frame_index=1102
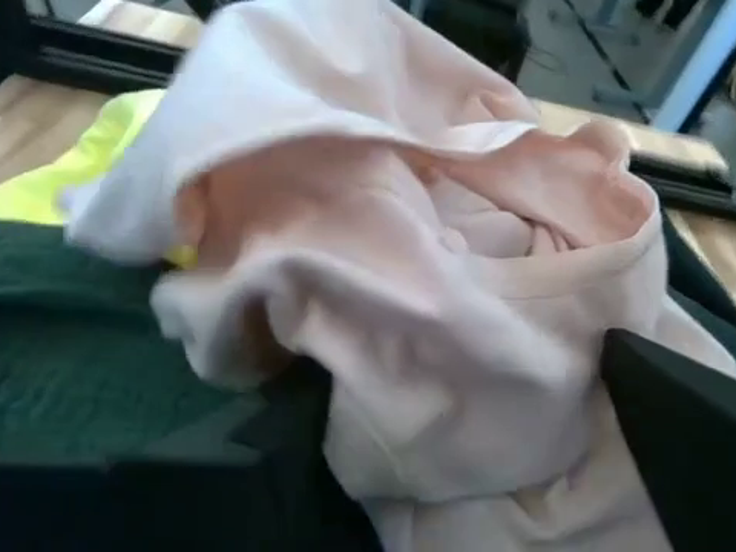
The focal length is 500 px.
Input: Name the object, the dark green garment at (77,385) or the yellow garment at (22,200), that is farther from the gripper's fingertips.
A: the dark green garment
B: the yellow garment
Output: B: the yellow garment
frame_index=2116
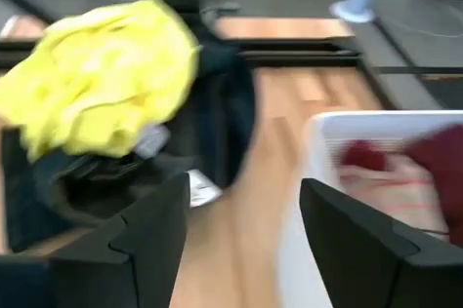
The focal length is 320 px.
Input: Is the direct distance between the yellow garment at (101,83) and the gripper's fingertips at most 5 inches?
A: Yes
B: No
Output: B: No
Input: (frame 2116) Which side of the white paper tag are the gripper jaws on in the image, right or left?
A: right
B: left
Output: A: right
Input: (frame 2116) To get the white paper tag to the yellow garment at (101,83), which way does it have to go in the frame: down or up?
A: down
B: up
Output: B: up
